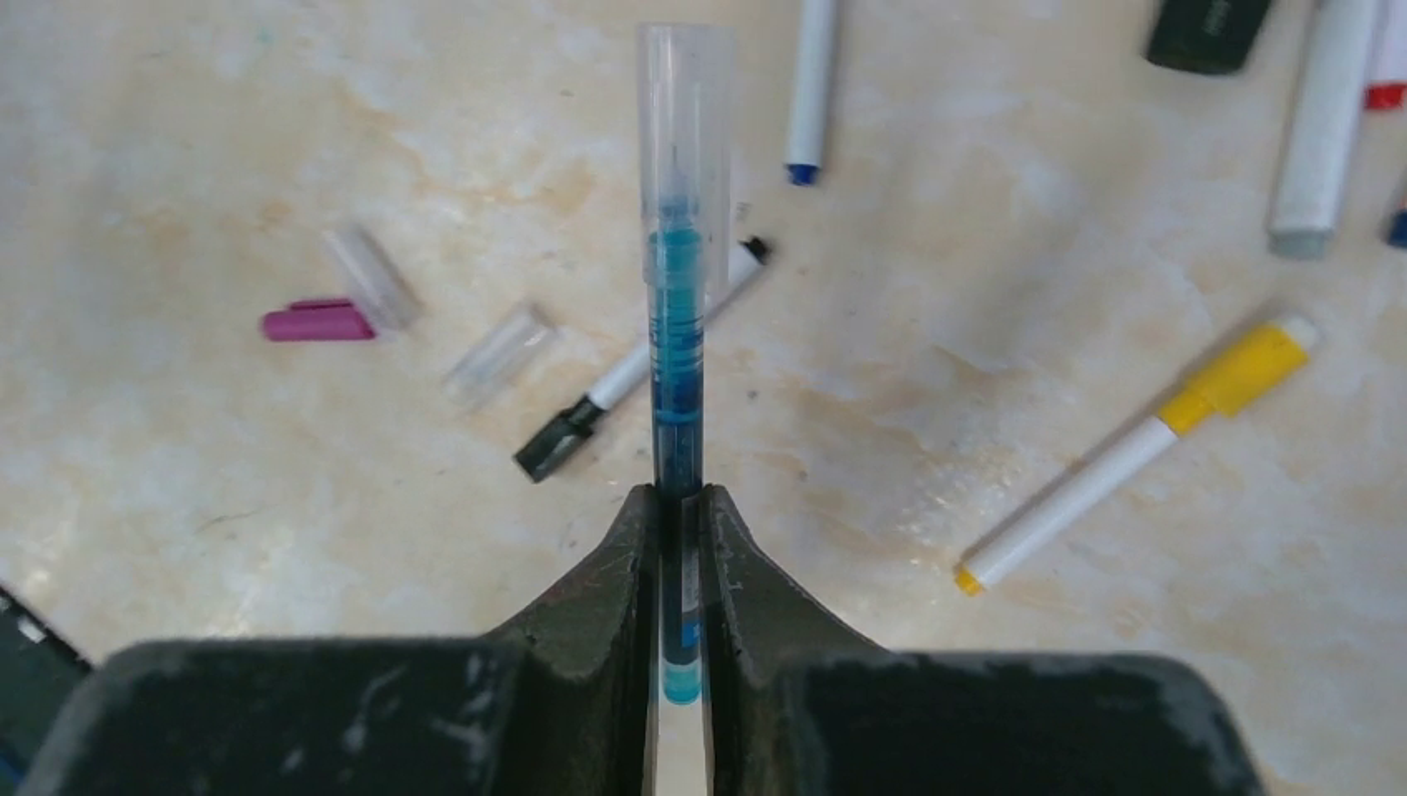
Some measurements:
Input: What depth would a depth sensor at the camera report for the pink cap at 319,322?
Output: Its depth is about 24.3 cm.
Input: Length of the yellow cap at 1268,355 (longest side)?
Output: Around 4.4 cm long.
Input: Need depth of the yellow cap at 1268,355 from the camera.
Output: I'd estimate 18.3 cm.
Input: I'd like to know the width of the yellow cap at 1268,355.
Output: 1.4 cm, roughly.
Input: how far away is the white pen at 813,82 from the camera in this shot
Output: The depth is 20.2 cm.
